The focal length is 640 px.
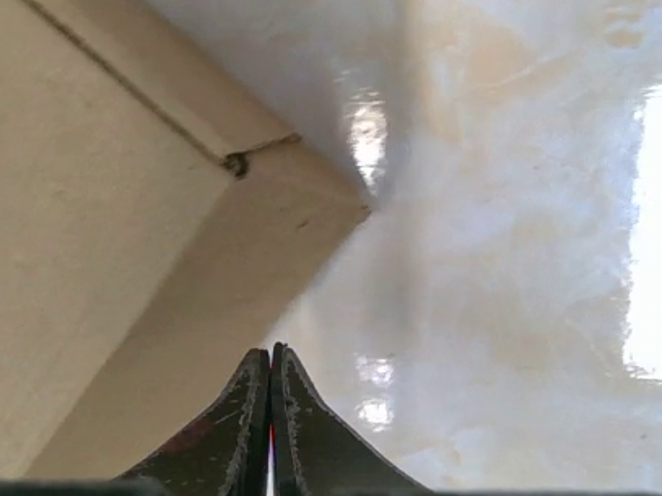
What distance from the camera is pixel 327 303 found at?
18.0cm

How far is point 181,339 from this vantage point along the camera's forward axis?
0.152 metres

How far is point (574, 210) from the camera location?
0.161m

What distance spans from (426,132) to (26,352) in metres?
0.110

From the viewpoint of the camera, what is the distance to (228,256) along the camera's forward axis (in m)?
0.140

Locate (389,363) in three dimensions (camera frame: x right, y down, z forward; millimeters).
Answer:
(16, 32, 180)

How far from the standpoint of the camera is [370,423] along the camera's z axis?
185mm

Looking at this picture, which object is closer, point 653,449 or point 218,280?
point 218,280

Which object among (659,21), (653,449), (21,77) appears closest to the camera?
(21,77)

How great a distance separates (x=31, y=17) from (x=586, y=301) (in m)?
0.144

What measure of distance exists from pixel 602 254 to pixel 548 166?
2.6 centimetres

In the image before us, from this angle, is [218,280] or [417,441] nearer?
[218,280]

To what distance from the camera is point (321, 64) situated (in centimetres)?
16.7

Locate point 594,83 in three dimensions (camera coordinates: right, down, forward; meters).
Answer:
(0.061, -0.038, 0.155)

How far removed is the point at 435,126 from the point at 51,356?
108 mm

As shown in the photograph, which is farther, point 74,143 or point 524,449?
point 524,449

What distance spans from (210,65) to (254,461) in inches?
4.49

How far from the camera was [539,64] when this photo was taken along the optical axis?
0.156 metres

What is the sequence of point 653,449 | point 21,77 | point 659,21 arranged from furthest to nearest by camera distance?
point 653,449 > point 659,21 > point 21,77

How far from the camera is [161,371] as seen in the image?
0.158m

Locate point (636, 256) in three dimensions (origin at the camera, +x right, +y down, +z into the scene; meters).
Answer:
(0.075, 0.002, 0.160)

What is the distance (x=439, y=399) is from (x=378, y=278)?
0.038m

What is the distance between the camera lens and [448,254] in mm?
170
